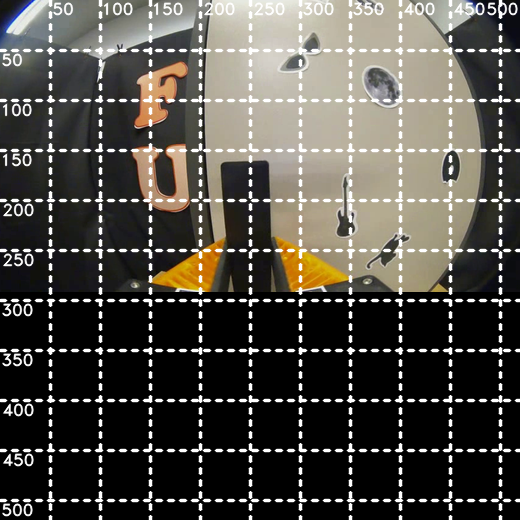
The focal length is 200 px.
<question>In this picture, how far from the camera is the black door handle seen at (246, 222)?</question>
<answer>About 12.0 cm from the camera.</answer>
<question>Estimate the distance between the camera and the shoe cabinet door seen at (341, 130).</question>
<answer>The camera is 15.8 cm from the shoe cabinet door seen at (341, 130).</answer>
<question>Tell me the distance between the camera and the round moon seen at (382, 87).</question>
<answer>About 15.6 cm from the camera.</answer>
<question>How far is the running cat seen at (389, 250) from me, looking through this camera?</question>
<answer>Around 14.1 cm.</answer>
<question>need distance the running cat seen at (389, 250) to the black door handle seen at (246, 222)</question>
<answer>It's about 15.6 cm.</answer>
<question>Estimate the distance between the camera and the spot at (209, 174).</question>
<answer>15.6 cm.</answer>
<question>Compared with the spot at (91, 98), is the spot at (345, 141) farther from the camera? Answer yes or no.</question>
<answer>No</answer>
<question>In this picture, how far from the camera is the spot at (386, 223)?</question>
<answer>The spot at (386, 223) sits about 14.5 cm away.</answer>
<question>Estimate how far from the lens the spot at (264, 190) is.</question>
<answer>It's roughly 12.2 cm from the lens.</answer>
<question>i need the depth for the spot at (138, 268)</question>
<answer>Approximately 68.3 cm.</answer>
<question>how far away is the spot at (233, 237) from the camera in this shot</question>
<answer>The spot at (233, 237) sits about 11.9 cm away.</answer>
